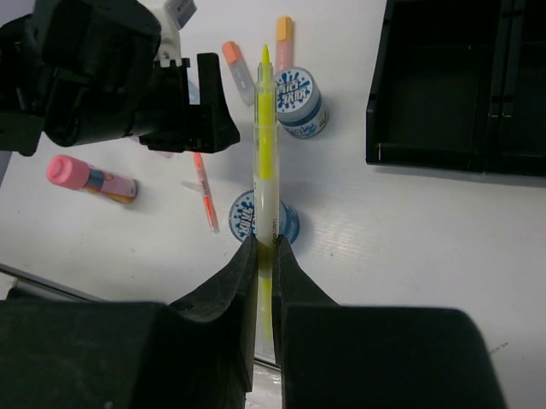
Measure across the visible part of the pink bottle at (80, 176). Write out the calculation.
Actual span ≈ 12.7 cm
Opposite edges: (48, 165), (136, 195)
Apparent span = √((136 - 48)² + (195 - 165)²) = 93 px
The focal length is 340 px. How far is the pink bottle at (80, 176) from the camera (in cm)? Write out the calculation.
Depth = focal length · actual span / apparent span = 340 · 12.7 / 93 = 46.4 cm
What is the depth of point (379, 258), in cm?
38.4
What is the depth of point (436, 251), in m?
0.364
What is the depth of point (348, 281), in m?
0.390
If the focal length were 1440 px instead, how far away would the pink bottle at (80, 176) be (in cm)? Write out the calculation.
Depth = focal length · actual span / apparent span = 1440 · 12.7 / 93 = 196.6 cm
